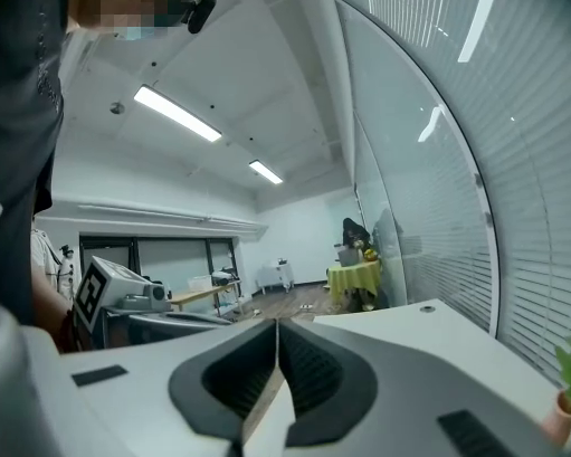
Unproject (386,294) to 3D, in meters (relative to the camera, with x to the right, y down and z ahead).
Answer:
(1.540, 0.989, 2.274)

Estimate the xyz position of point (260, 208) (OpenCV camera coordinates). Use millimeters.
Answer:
(-759, -629, 5174)

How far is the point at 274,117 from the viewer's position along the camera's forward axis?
2691mm

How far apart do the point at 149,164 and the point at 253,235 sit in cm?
324.7

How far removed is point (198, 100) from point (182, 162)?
57.26 inches

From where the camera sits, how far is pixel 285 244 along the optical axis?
15.759 ft

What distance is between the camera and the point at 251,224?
4344 millimetres

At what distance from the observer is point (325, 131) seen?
340.0 centimetres

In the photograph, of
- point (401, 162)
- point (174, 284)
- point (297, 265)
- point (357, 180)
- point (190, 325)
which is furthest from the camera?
point (297, 265)

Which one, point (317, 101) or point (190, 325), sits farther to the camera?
point (317, 101)

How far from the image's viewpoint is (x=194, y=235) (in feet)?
10.13

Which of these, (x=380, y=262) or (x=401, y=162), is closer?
(x=401, y=162)

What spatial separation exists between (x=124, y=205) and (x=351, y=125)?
3064 mm

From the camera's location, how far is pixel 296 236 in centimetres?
473.1

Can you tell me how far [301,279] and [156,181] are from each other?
160.97 inches

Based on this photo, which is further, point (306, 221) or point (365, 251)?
point (306, 221)

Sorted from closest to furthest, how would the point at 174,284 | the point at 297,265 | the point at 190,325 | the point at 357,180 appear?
the point at 190,325
the point at 174,284
the point at 357,180
the point at 297,265

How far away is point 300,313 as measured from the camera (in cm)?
276.3

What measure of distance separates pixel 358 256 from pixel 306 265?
218.7 cm

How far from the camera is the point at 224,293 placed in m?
3.41

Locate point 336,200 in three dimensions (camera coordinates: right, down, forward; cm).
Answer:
(140.8, -76.7, 451.8)

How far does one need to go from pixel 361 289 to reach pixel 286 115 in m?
3.21

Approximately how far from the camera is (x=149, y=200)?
2.20m
